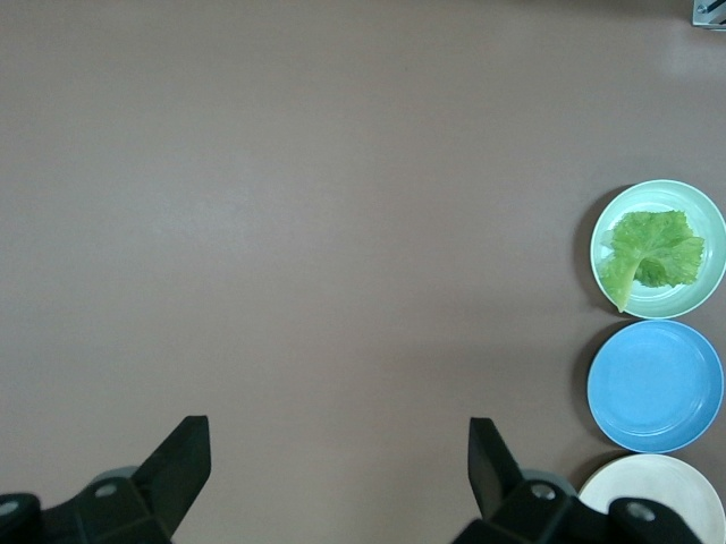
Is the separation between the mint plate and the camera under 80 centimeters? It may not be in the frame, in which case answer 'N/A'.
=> Yes.
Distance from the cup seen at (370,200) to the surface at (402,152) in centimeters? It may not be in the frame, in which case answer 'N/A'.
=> N/A
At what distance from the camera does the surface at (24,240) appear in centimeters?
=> 64.1
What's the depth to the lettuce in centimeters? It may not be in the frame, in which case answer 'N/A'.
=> 62.8
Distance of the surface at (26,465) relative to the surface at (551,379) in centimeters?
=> 80.2
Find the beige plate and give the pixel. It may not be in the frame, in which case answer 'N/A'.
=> (651,476)
